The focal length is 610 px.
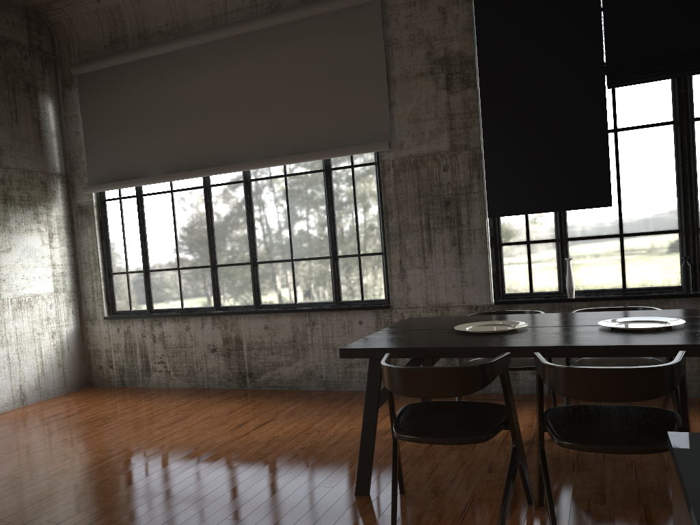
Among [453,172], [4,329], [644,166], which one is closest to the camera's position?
[644,166]

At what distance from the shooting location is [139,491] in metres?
4.47

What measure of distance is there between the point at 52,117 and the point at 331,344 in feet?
16.6

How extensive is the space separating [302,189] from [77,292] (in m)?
3.78

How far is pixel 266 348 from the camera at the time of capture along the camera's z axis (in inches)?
299

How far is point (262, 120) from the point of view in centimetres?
733

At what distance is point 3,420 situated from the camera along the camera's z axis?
708 cm

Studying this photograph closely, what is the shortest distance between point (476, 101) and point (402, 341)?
3.33 metres

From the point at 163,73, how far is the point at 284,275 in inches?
121

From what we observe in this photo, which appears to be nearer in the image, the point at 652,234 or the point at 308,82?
the point at 652,234

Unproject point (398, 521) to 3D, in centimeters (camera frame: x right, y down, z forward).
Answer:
(29, 144, 365)

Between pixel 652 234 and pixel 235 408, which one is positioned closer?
pixel 652 234

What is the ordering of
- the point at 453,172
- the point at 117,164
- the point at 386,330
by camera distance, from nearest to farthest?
the point at 386,330 < the point at 453,172 < the point at 117,164

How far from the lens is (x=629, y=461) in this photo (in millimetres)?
4326

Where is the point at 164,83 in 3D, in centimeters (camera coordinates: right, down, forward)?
(-239, -257, 781)

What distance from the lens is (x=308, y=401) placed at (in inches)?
269

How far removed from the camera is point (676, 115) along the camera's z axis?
5757 mm

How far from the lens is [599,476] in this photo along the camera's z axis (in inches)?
161

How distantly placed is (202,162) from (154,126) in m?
0.92

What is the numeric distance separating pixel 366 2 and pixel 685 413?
211 inches

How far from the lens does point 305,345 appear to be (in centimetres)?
737

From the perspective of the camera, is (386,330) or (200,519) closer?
(200,519)

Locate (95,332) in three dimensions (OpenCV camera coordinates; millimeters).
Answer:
(-3637, 721, 8653)
